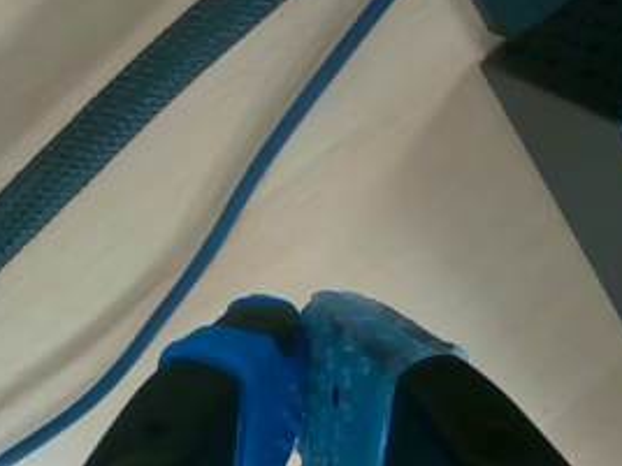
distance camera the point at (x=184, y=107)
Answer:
27.0 centimetres.
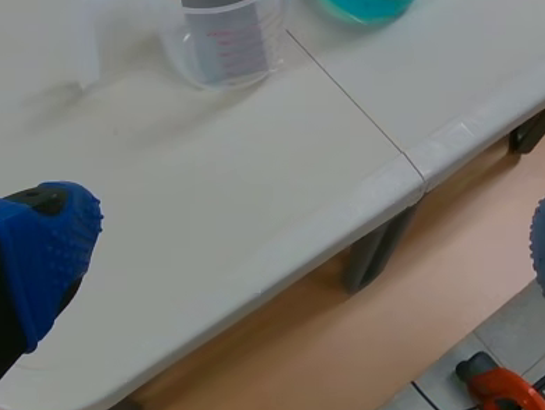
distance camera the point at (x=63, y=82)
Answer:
35.8 centimetres.
